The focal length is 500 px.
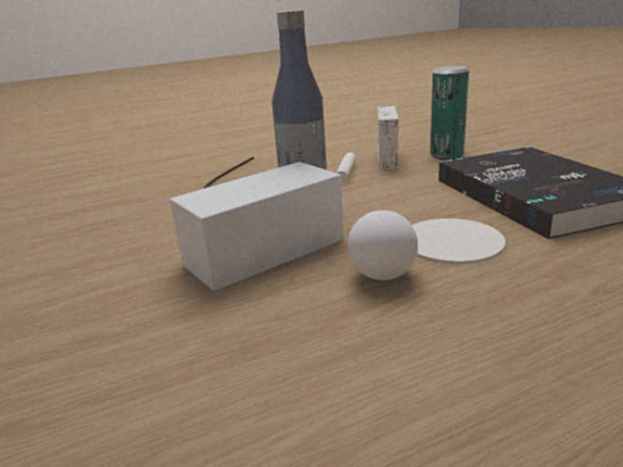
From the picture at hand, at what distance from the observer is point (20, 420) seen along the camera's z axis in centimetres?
32.1

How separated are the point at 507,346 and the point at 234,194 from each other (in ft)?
0.895

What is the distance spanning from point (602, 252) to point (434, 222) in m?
0.161

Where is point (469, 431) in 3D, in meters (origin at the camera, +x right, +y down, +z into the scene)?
(0.092, 0.116, 0.293)

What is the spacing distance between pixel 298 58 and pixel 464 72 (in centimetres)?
30.2

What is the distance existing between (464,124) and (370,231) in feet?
1.373

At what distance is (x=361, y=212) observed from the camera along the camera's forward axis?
60.9 cm

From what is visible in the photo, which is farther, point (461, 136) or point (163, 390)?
point (461, 136)

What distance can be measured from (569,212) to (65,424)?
48.3 centimetres

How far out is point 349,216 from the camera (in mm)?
601

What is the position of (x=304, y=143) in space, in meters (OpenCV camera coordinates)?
(-0.008, -0.104, 0.567)

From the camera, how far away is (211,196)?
476 mm

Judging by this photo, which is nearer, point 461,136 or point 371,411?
point 371,411

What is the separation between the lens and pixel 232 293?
1.487 feet

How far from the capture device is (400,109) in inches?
45.86

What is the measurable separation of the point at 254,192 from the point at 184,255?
0.321 feet

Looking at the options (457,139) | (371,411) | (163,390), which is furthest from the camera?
(457,139)

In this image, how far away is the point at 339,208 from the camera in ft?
1.719

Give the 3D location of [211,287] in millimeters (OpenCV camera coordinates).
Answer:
(-93, 51, 459)

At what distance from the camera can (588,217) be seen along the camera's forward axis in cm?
51.8

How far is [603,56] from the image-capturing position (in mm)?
1721

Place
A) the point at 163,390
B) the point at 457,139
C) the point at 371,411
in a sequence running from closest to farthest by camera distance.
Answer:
the point at 371,411 < the point at 163,390 < the point at 457,139
